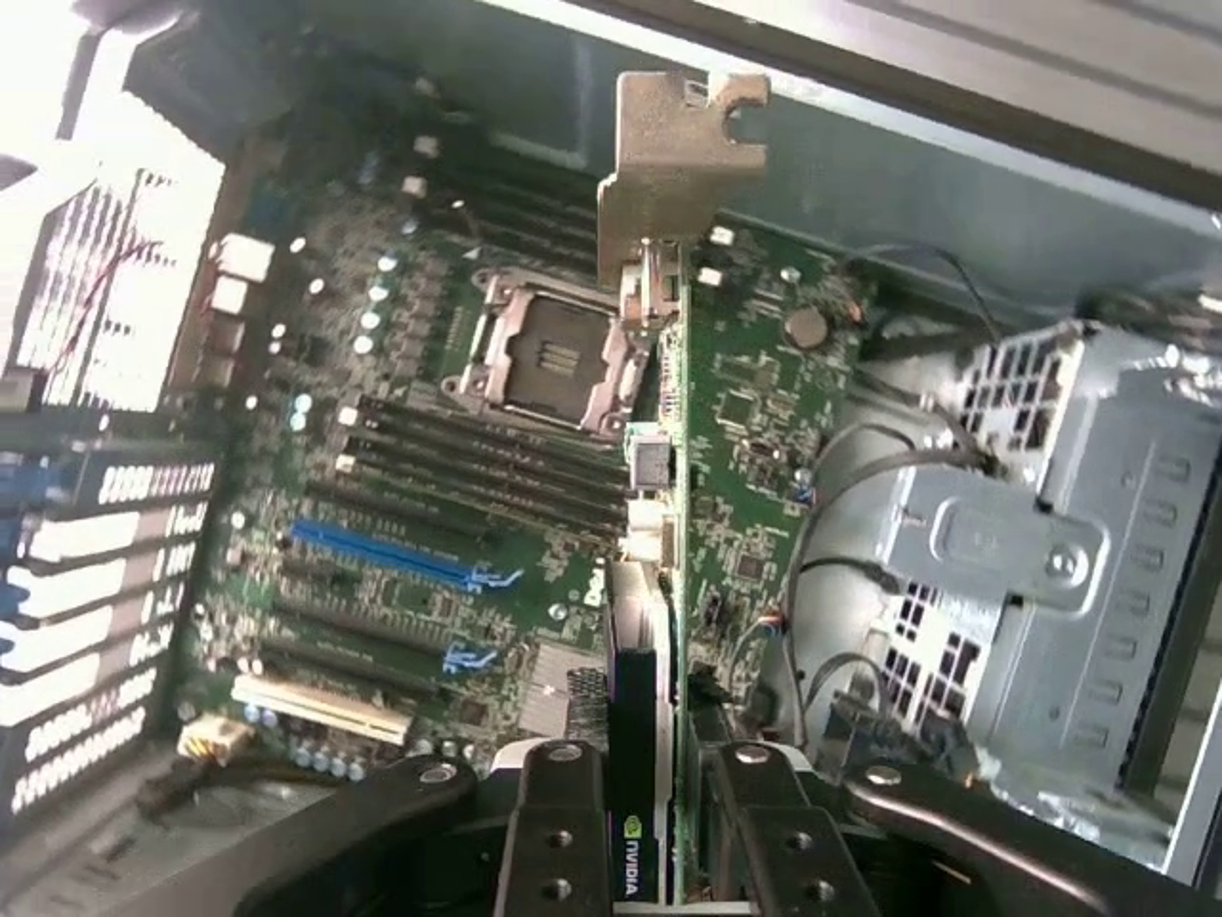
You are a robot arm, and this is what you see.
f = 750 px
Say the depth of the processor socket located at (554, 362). about 37.3 centimetres
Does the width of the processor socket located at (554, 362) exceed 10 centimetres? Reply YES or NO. NO
